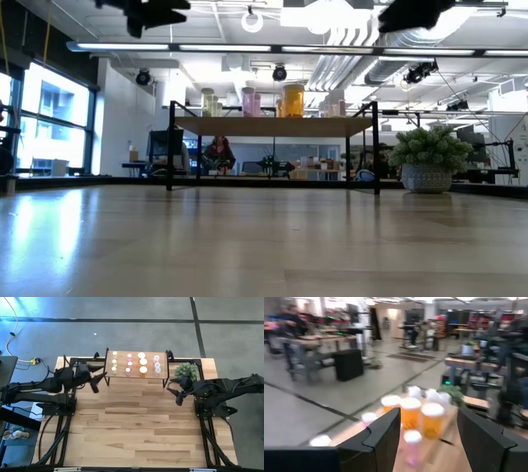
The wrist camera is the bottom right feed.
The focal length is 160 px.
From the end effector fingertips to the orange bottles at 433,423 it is 243 millimeters.
